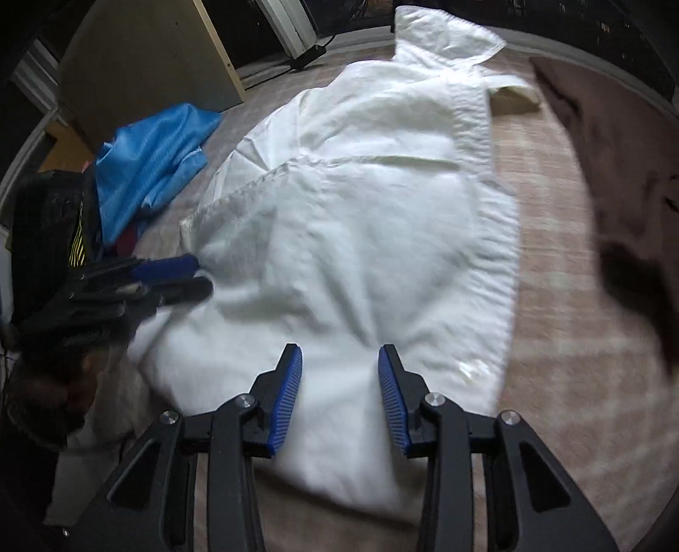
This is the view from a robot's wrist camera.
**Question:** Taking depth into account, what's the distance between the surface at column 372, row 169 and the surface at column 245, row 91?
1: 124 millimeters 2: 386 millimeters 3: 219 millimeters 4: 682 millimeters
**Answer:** 2

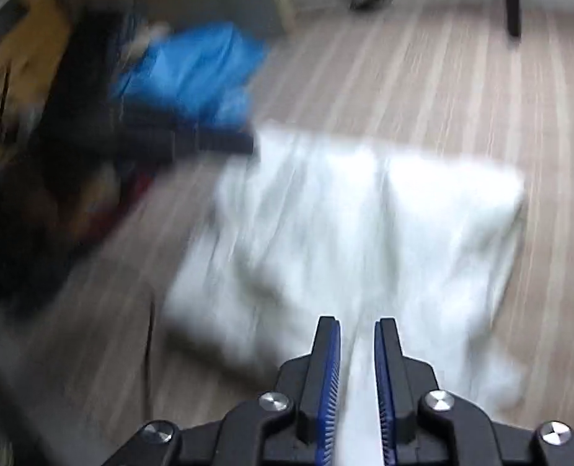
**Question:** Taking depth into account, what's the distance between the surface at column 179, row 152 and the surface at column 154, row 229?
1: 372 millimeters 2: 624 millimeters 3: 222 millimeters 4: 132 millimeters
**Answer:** 3

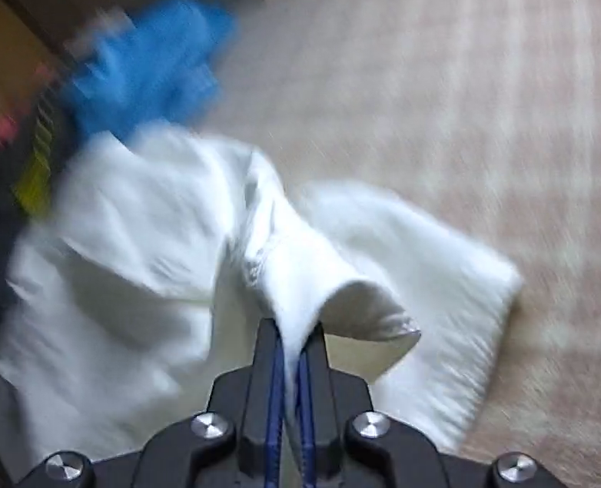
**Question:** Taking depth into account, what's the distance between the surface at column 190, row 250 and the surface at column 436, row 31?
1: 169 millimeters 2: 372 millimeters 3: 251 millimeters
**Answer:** 3

